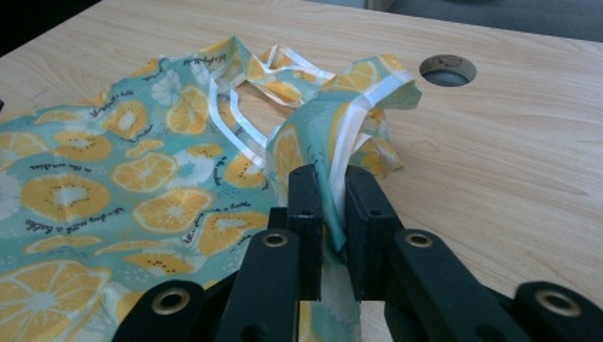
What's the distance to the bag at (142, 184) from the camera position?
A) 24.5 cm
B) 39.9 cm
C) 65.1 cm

A)

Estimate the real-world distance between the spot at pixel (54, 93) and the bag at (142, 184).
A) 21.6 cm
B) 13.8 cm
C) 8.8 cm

A)

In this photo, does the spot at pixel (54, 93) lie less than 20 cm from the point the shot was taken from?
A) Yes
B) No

B)

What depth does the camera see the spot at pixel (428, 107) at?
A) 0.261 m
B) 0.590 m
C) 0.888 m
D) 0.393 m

A)

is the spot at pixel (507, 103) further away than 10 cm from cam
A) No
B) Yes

B)

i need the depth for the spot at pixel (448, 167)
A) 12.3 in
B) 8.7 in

B)

